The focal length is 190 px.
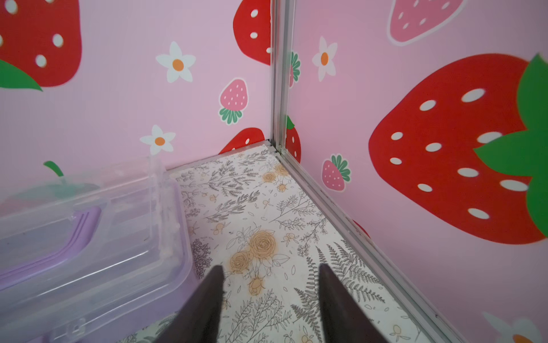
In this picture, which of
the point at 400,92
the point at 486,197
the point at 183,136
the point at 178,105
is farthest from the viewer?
the point at 183,136

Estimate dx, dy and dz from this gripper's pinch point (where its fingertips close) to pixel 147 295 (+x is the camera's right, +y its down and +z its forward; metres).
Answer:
(-0.116, 0.064, 0.089)

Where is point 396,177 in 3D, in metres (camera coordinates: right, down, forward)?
(0.177, 0.014, 0.269)

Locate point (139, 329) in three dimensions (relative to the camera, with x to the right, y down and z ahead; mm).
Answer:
(-153, 178, 225)

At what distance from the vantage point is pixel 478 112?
17.6 centimetres

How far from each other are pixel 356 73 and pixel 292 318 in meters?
0.316

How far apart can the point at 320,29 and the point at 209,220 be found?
1.151ft

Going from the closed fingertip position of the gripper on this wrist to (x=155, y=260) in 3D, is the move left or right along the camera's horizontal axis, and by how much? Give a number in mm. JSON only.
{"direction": "left", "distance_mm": 109}

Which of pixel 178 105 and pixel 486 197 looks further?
pixel 178 105

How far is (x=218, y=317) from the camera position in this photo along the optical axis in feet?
0.283

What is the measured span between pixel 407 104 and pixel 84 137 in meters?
0.505

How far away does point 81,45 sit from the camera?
281 mm

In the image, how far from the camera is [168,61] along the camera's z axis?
1.113ft

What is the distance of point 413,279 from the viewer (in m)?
0.292

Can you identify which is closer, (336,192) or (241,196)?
(241,196)

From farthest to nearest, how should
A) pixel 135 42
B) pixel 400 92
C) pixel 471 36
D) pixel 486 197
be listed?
pixel 135 42 → pixel 400 92 → pixel 486 197 → pixel 471 36

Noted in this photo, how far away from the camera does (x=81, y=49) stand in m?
0.283

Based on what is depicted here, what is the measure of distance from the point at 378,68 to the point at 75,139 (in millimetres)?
493

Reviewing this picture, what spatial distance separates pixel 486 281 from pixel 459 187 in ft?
0.337

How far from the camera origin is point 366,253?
29.5 cm

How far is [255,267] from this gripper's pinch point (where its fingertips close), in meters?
0.200

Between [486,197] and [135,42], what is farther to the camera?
[135,42]

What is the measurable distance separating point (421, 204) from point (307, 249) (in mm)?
164

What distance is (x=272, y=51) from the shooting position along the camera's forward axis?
41.4 centimetres

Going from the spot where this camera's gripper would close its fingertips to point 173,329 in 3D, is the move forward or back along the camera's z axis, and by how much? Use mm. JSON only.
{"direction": "back", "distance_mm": 35}

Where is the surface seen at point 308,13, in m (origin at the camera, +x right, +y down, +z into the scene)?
(0.066, -0.247, 0.329)

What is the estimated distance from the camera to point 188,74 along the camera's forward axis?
1.197ft
